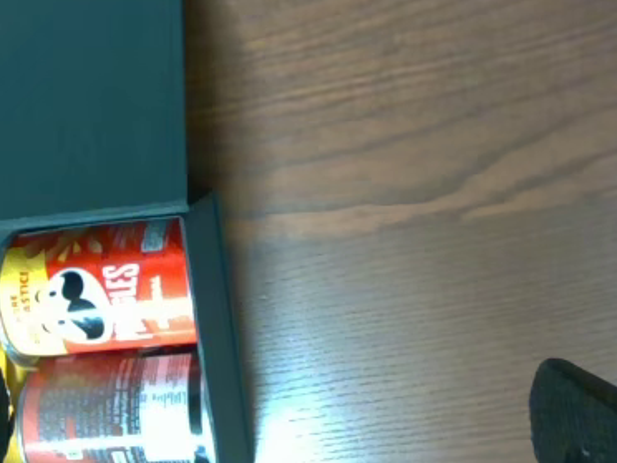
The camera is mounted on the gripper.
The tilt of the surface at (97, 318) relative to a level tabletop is 10 degrees.
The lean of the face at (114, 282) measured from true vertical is 77 degrees.
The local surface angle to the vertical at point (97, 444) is 89 degrees.
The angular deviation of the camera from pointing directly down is 12 degrees.
